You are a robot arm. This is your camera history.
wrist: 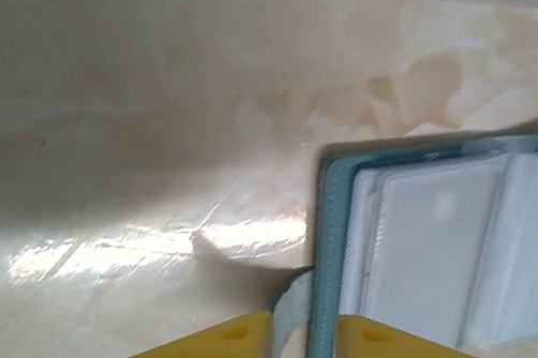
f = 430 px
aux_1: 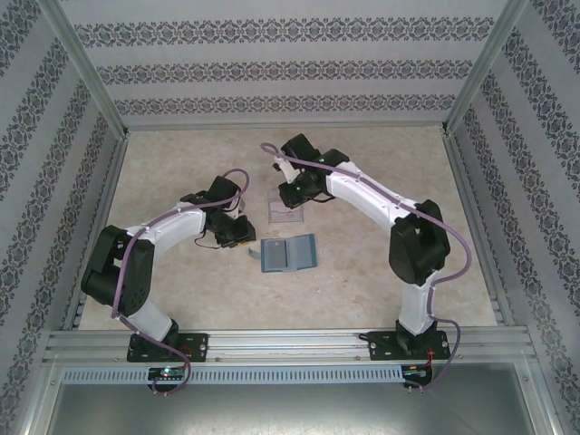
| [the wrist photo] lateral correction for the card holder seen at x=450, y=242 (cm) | 5.5 to the right |
